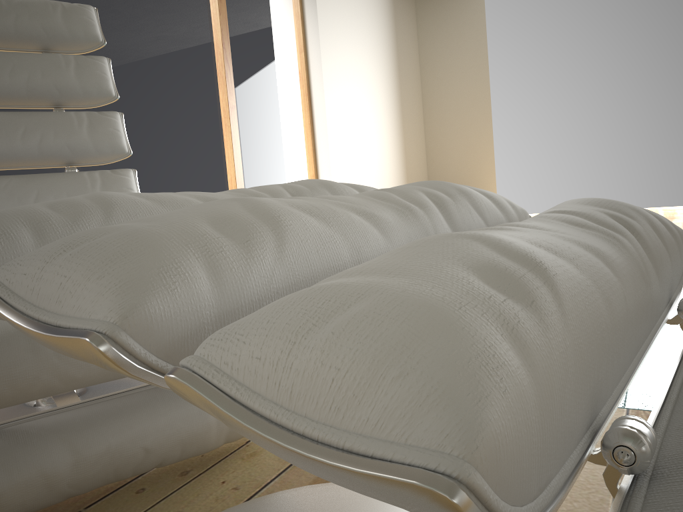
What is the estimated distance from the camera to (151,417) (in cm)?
88

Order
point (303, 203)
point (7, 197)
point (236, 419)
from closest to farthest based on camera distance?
point (236, 419), point (303, 203), point (7, 197)

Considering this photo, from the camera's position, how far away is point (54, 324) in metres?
0.27

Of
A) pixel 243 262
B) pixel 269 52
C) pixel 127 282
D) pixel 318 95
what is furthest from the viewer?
pixel 318 95

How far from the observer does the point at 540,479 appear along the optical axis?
0.21m

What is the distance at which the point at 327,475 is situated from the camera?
7.4 inches

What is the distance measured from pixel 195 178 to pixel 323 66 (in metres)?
1.62

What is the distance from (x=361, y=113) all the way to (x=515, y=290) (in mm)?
4985

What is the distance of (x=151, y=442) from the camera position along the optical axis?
2.85ft

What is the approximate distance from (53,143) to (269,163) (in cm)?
281

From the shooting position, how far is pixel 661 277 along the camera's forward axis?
45 cm

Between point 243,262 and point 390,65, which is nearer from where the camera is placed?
point 243,262

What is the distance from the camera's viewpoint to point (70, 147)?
140 centimetres

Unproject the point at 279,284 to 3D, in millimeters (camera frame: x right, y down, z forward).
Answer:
(-35, 26, 333)

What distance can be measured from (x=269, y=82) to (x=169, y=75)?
38.4 inches

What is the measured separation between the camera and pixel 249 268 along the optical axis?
1.04 ft

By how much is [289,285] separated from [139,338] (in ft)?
0.34

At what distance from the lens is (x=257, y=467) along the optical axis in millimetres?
932

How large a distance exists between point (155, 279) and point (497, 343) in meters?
0.16

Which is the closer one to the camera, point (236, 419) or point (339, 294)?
point (236, 419)

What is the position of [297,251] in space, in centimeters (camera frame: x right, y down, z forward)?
(-3, 1, 35)

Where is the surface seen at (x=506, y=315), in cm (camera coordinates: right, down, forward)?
(6, 3, 22)

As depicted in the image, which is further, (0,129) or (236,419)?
(0,129)
